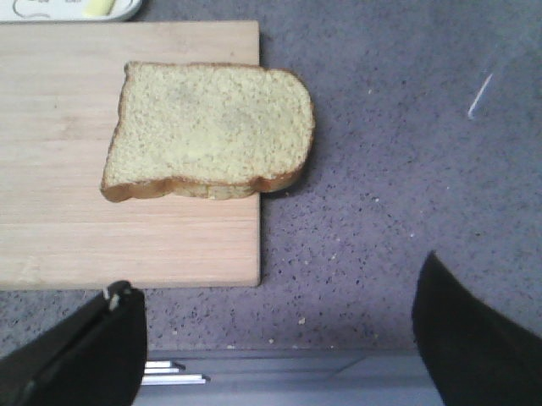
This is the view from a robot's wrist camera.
how far is the crust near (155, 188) from the camera along each axis (x forward, y left, z up)? give three numbers in meters. [0.280, 0.076, 0.003]
Give the bread's location relative to the fingertip point as (x, y, z) in meters; axes follow the camera with x forward, y left, z up. [0.178, 0.047, 0.076]
